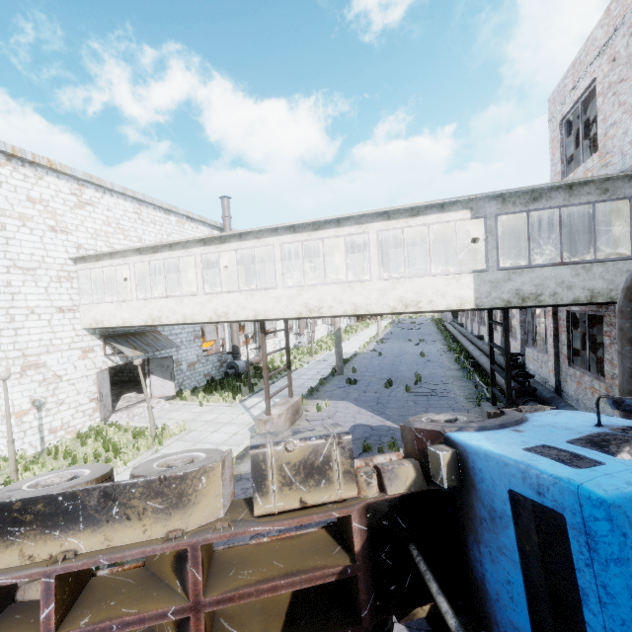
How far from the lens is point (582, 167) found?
10344 mm

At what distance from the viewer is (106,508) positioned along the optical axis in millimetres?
3713

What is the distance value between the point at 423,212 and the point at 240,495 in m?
9.29

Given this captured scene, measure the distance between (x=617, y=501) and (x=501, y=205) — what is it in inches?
313

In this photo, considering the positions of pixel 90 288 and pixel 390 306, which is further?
pixel 90 288

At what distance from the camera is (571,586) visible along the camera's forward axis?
4.18 metres

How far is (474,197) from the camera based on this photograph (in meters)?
8.73

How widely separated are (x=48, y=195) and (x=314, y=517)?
15745 millimetres

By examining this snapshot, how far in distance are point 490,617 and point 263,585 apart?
8.85 feet

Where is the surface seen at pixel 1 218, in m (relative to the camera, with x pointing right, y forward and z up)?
(-11.20, 11.25, 3.46)

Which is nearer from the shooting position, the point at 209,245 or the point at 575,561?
the point at 575,561

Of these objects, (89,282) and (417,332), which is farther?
(417,332)

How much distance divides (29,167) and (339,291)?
12915 mm

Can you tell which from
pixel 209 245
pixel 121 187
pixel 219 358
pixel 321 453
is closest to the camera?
pixel 321 453

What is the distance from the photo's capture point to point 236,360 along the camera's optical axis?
75.0ft

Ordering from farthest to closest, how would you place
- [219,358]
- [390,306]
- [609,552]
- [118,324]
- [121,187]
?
[219,358] > [121,187] > [118,324] > [390,306] > [609,552]

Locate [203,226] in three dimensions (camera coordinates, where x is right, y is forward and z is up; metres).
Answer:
(-7.78, 21.94, 6.20)

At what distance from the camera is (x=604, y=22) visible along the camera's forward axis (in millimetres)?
8781

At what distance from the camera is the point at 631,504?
2.46m

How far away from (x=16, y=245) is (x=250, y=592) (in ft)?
46.7

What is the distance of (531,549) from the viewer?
3.64 metres

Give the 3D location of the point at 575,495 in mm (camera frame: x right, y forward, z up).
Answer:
(2150, 2621, -1487)

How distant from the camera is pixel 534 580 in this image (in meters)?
3.59
